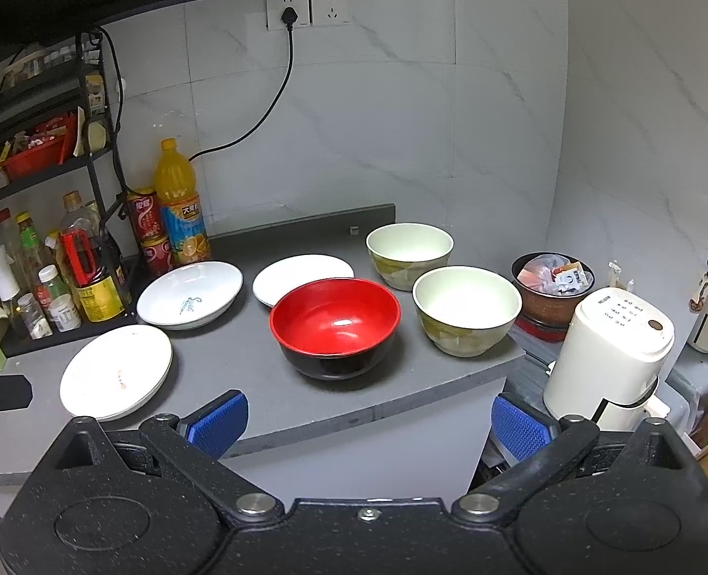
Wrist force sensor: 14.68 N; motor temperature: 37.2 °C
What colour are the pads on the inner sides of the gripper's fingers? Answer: Blue.
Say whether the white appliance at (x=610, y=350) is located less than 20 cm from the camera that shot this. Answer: no
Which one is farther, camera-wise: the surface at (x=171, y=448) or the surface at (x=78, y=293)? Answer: The surface at (x=78, y=293) is deeper.
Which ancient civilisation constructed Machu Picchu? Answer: Machu Picchu was constructed by the Inca civilisation.
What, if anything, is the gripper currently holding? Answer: Nothing.
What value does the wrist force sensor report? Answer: 14.68 N.
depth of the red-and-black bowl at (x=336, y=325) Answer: The red-and-black bowl at (x=336, y=325) sits about 52.6 cm away.
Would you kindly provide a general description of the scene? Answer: The scene shows a kitchen corner with a grey countertop on which several bowls and plates are arranged. A rack of bottles and condiments stands on the left, and a rounded appliance stands on the right. The walls are covered with marble-patterned tiles, and the open gripper is visible in the foreground.
